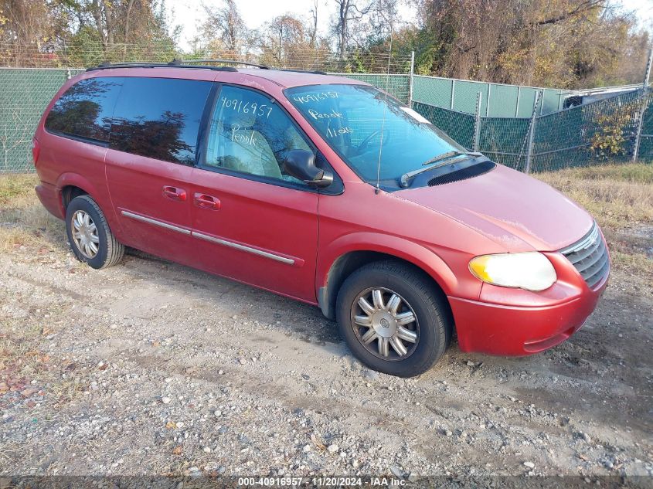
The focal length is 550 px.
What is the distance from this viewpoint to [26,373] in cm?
359

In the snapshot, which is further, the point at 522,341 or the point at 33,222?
the point at 33,222

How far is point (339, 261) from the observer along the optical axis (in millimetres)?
3689

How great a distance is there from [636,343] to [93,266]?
4.84 meters

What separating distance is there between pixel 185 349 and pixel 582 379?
8.79 feet

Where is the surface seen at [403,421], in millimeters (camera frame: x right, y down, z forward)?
(433, 1001, 3109)

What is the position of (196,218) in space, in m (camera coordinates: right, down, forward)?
(-1.02, -0.21, 4.30)

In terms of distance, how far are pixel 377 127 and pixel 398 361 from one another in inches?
68.3

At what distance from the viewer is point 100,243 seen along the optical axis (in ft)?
17.5

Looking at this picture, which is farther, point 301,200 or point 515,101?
point 515,101

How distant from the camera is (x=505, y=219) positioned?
10.9ft

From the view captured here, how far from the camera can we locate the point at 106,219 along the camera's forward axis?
521 centimetres

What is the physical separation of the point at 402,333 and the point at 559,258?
1029mm

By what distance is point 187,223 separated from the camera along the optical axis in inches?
173

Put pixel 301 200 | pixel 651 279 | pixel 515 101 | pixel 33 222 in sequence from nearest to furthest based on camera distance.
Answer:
pixel 301 200 → pixel 651 279 → pixel 33 222 → pixel 515 101

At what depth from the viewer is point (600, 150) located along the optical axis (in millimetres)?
11961

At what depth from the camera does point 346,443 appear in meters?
2.91

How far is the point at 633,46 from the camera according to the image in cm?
3834

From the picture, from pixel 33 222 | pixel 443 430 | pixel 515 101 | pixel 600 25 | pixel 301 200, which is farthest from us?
pixel 600 25

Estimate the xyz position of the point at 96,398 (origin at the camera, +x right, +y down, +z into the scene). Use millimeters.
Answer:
(-1388, 930, 3324)

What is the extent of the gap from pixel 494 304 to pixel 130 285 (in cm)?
344

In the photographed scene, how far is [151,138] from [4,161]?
9.32m

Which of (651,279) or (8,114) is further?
(8,114)
